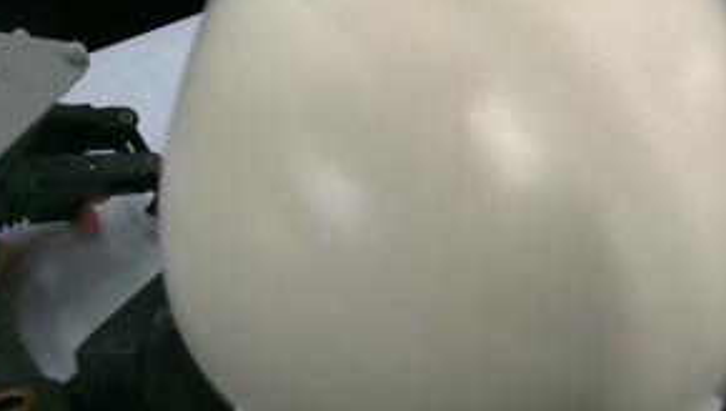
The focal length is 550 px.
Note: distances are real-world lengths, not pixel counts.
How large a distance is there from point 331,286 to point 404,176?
0.014m

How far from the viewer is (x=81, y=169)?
8.50 inches

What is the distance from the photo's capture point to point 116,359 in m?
0.067

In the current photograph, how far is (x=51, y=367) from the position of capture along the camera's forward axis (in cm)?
23.4

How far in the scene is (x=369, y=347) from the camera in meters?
0.055

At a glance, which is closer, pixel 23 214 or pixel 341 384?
pixel 341 384

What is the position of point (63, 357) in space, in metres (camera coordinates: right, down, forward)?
(-0.124, 0.063, 0.236)

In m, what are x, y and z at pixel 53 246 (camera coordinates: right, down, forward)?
(-0.147, 0.020, 0.275)

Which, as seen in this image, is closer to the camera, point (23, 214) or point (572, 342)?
point (572, 342)

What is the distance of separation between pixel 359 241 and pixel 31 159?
19.1 centimetres

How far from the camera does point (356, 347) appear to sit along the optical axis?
0.184 feet

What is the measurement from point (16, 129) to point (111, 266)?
0.120 m

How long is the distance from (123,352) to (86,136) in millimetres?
185

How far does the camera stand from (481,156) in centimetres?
5.7

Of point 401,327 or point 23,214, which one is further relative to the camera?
point 23,214

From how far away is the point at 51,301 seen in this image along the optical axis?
0.837 ft

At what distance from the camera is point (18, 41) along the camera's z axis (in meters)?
0.165

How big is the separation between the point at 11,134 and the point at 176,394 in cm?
11.4

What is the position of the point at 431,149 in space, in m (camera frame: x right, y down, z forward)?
(0.008, -0.006, 0.059)

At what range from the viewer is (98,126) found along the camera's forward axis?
229 millimetres
